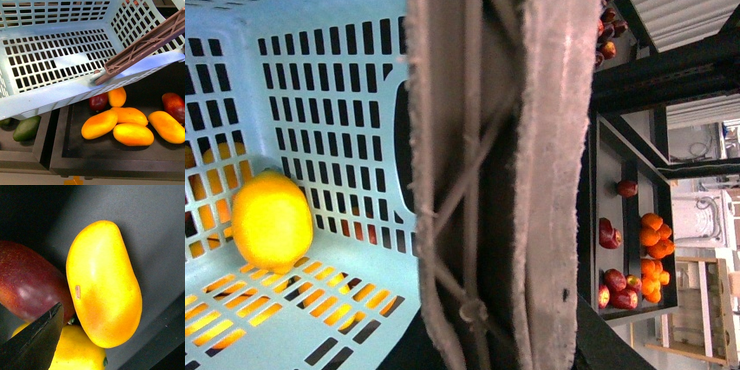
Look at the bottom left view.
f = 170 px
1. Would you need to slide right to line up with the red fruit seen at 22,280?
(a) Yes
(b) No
b
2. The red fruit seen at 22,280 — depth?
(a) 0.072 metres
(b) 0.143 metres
b
